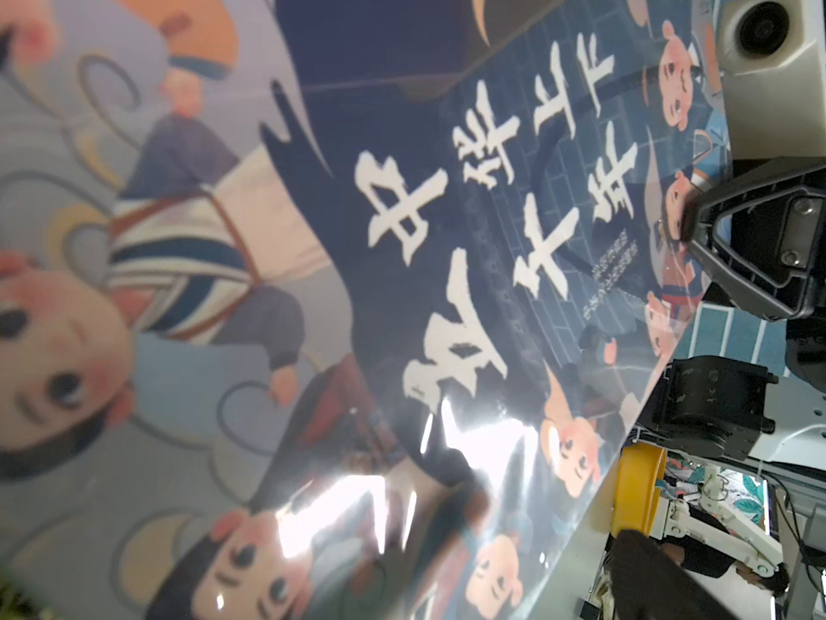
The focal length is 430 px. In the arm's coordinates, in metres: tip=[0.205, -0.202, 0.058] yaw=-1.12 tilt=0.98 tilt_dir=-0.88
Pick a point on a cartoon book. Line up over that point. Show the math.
Cartoon book: at (478, 212)
Going straight down, the gripper lands at: (406, 552)
Error right in the image ≈ 0.018 m
Error up in the image ≈ 0.067 m
Image right, in the arm's axes = (cos(yaw), sin(yaw)) = (cos(-1.12), sin(-1.12)) = (0.436, -0.900)
Image up, in the arm's axes = (-sin(yaw), cos(yaw)) = (0.900, 0.436)
Move = error right · image right + error up · image up = 0.018 · (0.436, -0.900) + 0.067 · (0.900, 0.436) = (0.068, 0.013) m
New position = tip + move = (0.205, -0.202) + (0.068, 0.013) = (0.273, -0.189) m
Distance to move = √(0.068² + 0.013²) = 0.069 m
Already lined up (within 0.02 m)? 0.069 ≥ 0.02, so no
